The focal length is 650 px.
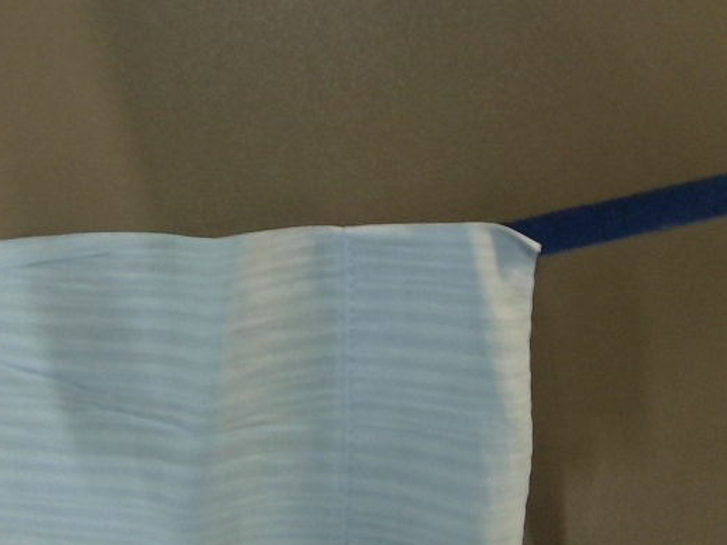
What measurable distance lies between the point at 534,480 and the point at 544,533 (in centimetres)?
1.4

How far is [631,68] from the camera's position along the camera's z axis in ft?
0.52

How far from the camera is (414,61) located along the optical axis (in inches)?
6.29

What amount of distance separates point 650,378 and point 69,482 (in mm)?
149

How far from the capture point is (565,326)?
165 millimetres

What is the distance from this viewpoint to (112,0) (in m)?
0.16

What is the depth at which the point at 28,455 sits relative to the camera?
0.17m

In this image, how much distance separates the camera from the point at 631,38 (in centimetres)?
15.8

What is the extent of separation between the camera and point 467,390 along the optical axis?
15.9 cm

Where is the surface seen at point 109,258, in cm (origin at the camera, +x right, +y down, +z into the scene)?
(-6.5, -0.4, 16.4)

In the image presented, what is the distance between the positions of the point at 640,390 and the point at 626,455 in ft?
0.06

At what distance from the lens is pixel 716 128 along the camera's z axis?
159 millimetres

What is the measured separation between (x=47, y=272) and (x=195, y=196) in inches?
1.68

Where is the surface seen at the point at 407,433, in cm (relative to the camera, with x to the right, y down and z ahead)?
(1.1, 3.9, 16.1)

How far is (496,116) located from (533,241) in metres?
0.03

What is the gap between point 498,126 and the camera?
16.1 centimetres

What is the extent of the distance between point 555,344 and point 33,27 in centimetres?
15.5

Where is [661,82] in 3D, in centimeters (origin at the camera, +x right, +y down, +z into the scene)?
(7.3, -4.6, 15.9)
